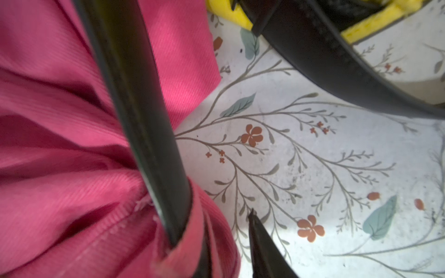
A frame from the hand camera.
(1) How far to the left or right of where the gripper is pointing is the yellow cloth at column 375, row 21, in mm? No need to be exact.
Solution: right by 72
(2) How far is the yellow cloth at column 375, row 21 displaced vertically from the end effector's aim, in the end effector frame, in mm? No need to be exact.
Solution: up by 100
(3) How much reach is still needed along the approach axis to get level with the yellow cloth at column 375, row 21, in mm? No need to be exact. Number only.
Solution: 25
